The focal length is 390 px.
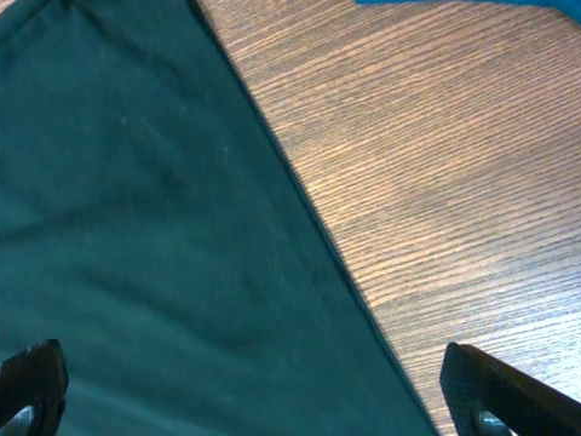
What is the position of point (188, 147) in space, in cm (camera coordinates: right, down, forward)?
(-6.1, -4.2, 23.0)

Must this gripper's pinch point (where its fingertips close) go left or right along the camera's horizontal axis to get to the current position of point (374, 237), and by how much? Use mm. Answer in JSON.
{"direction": "right", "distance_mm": 53}

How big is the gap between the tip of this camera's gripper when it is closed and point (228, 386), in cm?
16.6

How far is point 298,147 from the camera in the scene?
222 mm

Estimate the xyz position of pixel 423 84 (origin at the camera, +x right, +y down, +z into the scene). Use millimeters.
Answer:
(69, -70, 210)

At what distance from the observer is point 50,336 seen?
0.256 m

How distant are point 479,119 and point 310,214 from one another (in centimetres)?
10.1

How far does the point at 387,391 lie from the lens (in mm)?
228

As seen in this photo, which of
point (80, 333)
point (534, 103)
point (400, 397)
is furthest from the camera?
point (80, 333)

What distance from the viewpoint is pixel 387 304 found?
22.4 centimetres

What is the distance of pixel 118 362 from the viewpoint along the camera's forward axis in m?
0.251

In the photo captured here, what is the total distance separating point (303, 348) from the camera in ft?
0.763

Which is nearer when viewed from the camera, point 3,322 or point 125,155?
point 125,155

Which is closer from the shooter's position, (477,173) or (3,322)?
(477,173)

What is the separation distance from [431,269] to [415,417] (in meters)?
0.086

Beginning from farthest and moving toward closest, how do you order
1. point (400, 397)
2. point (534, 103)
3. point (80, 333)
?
point (80, 333) > point (400, 397) > point (534, 103)

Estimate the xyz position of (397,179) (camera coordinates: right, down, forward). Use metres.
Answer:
(0.057, -0.021, 0.216)

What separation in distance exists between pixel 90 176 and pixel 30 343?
127 millimetres

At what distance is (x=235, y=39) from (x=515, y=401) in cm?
21.2

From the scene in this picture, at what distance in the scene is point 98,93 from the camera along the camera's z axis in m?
0.235

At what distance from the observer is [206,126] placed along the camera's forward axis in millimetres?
228

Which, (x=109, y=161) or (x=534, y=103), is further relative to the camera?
(x=109, y=161)

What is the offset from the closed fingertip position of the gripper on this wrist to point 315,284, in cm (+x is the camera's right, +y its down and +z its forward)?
(2.1, 0.3, 13.3)

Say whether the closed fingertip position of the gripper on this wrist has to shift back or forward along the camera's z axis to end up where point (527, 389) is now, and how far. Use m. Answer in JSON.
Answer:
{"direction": "back", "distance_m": 0.022}

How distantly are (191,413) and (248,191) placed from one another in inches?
5.76

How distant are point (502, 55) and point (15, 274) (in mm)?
324

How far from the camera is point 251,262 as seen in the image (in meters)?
0.232
